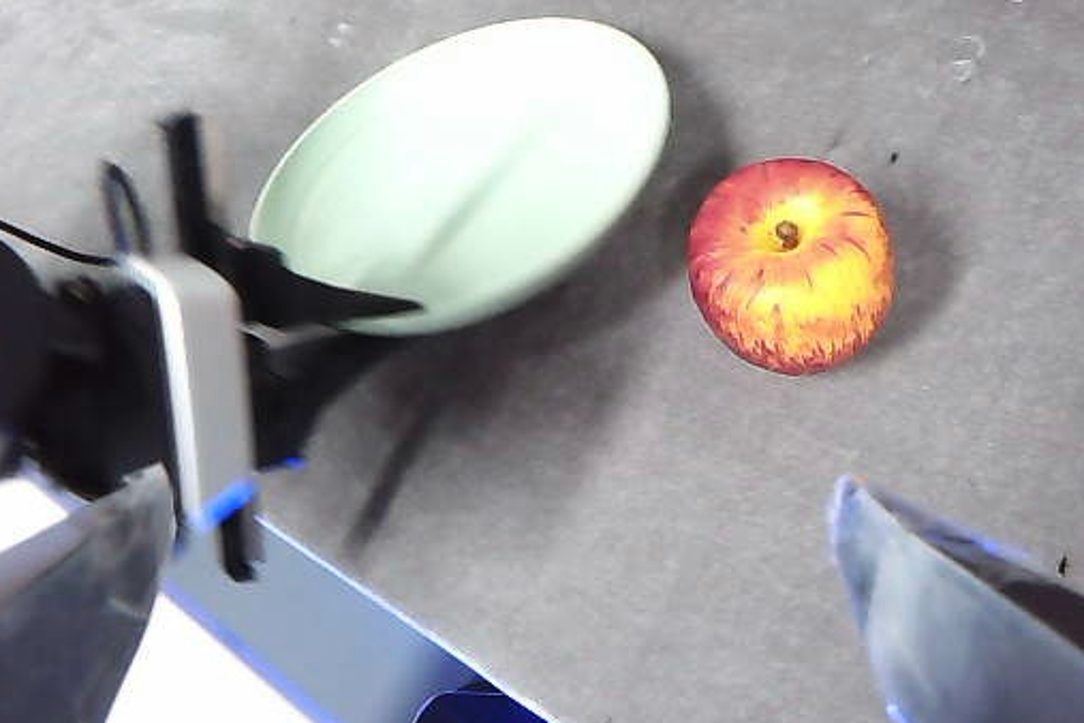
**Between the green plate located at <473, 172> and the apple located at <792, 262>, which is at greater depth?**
The green plate.

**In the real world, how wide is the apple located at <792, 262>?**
Roughly 3 inches.

